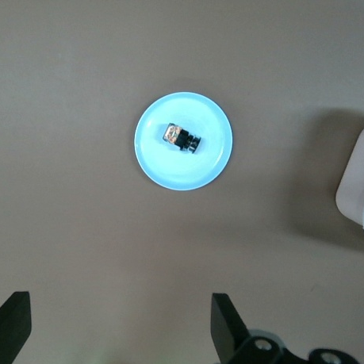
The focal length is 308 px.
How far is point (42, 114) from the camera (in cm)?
61.6
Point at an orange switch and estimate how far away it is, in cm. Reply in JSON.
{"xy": [181, 138], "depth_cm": 57.0}
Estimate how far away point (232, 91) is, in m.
0.582
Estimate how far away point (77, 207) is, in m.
0.647
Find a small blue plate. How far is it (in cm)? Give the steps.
Position in the image: (201, 165)
Edges: (134, 141), (232, 141)
Apparent size = 232 − 134 = 98 px
Physical size ≈ 18.8 cm
Depth = focal length × physical size ÷ apparent size = 308 × 18.8 ÷ 98 = 59.1 cm
